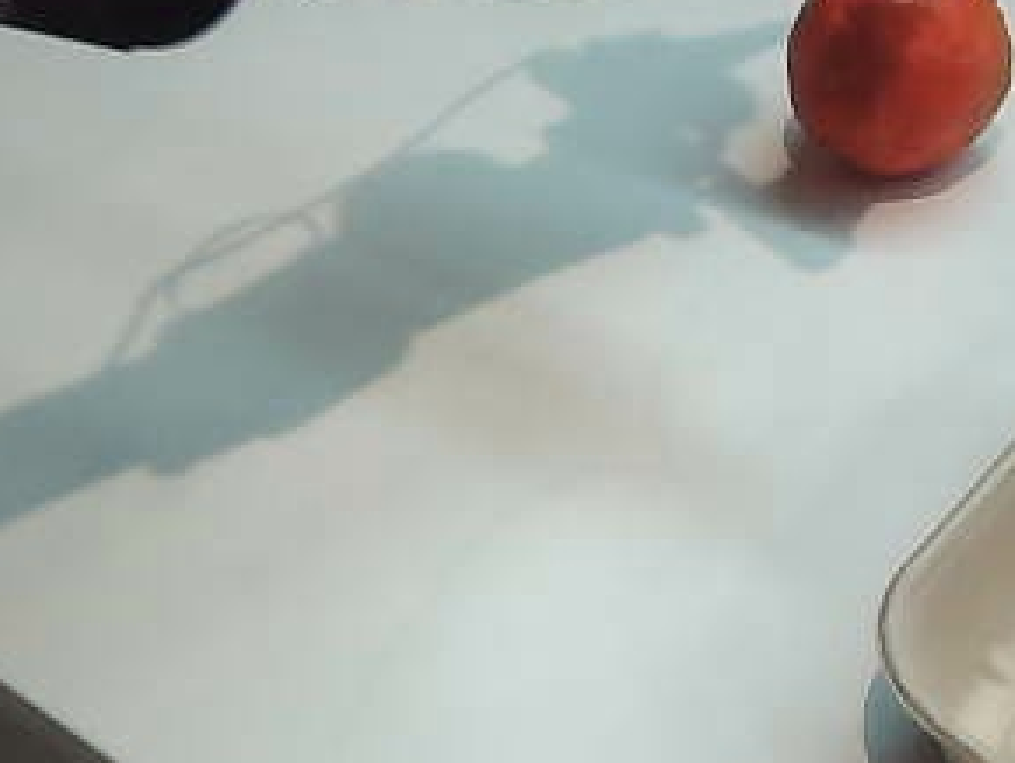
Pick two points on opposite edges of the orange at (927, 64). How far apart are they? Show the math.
True size ≈ 7.4 cm
Edge pixels: (789, 64), (1009, 64)
Size in the image = 1009 - 789 = 220 px
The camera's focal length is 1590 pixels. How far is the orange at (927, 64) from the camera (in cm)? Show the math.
Distance from the camera = focal length · true size / size in the image = 1590 · 7.4 / 220 = 53.5 cm
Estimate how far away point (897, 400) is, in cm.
49.9
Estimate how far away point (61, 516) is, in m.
0.510
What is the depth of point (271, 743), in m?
0.440
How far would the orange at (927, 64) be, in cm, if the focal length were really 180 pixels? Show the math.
Distance from the camera = focal length · true size / size in the image = 180 · 7.4 / 220 = 6.1 cm
